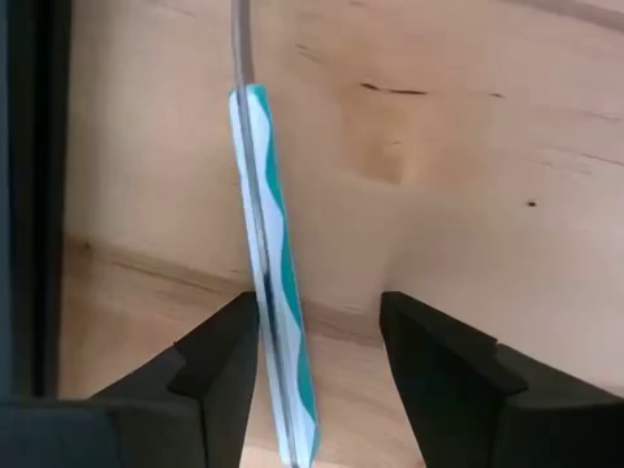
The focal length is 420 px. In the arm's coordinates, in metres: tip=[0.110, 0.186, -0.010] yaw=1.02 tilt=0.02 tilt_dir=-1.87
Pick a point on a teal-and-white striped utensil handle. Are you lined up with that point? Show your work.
Teal-and-white striped utensil handle: at (269, 234)
Going straight down, the gripper lands at: (321, 311)
Offset right in the picture ≈ -0.013 m
Offset up in the picture ≈ 0.023 m
Picture right, in the arm's axes = (cos(yaw), sin(yaw)) = (cos(1.02), sin(1.02)) = (0.523, 0.852)
Picture up, in the arm's axes = (-sin(yaw), cos(yaw)) = (-0.852, 0.523)
Move = offset right · picture right + offset up · picture up = -0.013 · (0.523, 0.852) + 0.023 · (-0.852, 0.523) = (-0.026, 0.001) m
Target = tip + move = (0.110, 0.186) + (-0.026, 0.001) = (0.084, 0.187) m
Distance to move = √((-0.026)² + 0.001²) = 0.026 m
Lined up (within 0.02 m)? 0.026 ≥ 0.02, so no
